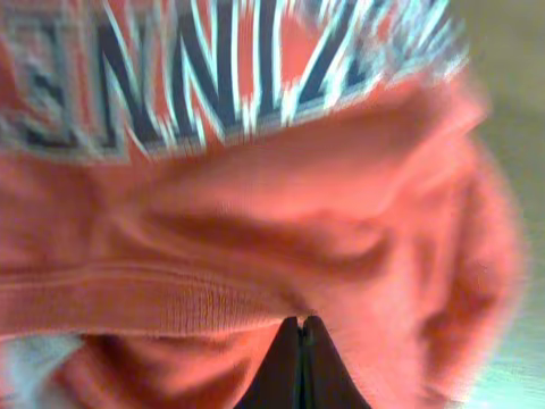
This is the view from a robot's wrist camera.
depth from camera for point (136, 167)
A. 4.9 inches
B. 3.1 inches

A

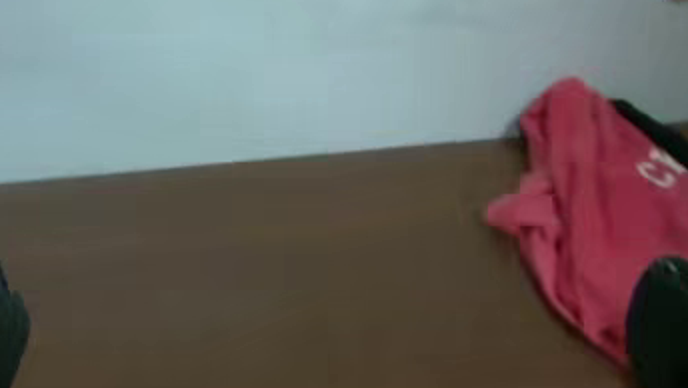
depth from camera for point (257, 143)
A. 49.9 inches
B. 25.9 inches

B

